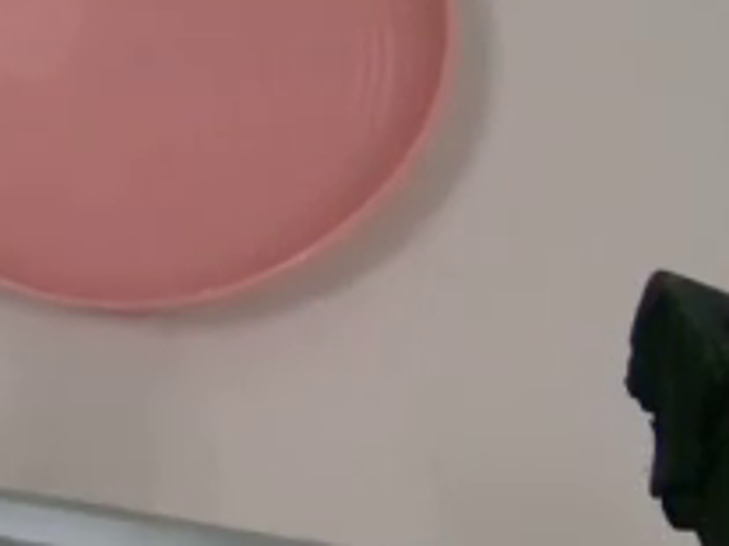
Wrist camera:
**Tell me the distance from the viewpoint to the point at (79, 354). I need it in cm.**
Maybe 29.7cm.

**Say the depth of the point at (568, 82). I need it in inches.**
Around 13.2in.

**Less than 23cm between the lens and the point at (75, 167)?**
No

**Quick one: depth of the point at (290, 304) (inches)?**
Roughly 12.0in.

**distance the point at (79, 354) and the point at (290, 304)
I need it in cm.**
It's about 5.7cm.

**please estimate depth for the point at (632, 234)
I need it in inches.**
It's about 12.5in away.

